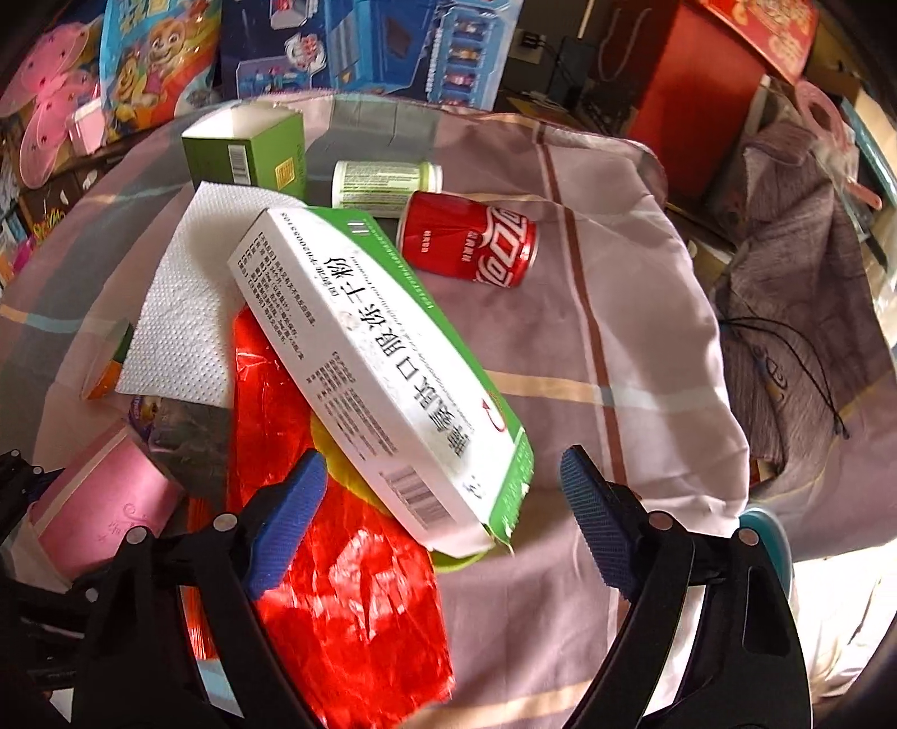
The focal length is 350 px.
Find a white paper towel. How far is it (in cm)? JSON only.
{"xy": [185, 314], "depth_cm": 12.2}
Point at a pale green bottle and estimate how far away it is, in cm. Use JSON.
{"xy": [384, 183], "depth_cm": 24.5}
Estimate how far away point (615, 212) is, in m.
0.310
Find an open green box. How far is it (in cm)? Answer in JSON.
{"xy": [247, 152], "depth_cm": 17.8}
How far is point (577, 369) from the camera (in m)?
0.228
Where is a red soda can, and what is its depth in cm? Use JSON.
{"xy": [471, 241], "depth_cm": 22.3}
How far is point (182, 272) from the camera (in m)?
0.130
